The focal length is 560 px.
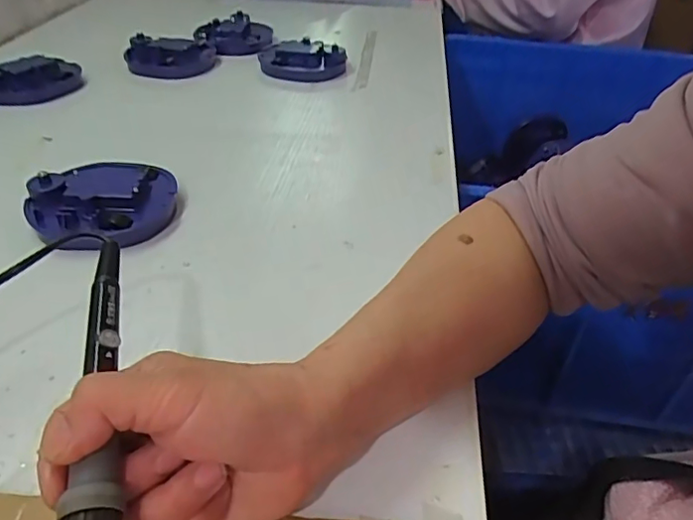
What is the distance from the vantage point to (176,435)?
0.681ft

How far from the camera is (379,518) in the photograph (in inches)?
10.25

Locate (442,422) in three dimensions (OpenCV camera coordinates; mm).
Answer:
(52, 88, 300)

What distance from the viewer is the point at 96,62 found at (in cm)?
66.6

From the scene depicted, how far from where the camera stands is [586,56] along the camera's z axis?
106.1 centimetres

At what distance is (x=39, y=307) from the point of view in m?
0.349

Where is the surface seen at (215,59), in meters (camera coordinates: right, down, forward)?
(-0.180, -0.277, 0.765)

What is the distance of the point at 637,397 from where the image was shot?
727 mm

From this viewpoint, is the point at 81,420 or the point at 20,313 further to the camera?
the point at 20,313

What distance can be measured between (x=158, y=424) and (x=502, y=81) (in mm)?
944

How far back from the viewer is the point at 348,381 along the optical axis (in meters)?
0.246

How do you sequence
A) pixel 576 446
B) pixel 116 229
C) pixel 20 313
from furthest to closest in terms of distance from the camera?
1. pixel 576 446
2. pixel 116 229
3. pixel 20 313

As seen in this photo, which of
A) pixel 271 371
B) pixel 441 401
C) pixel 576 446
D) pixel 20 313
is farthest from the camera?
pixel 576 446

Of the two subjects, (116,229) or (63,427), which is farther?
(116,229)

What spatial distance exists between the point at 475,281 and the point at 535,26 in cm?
86.1

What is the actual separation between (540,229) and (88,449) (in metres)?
0.262

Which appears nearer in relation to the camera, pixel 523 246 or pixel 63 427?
pixel 63 427

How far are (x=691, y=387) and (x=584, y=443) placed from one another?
0.148 metres

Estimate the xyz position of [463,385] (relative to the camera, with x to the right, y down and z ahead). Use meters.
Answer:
(0.066, 0.071, 0.313)

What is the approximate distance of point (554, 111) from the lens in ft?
3.443

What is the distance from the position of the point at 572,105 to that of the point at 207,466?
3.391ft

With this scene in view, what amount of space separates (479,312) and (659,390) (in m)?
0.547

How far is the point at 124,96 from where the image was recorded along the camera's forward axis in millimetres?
691
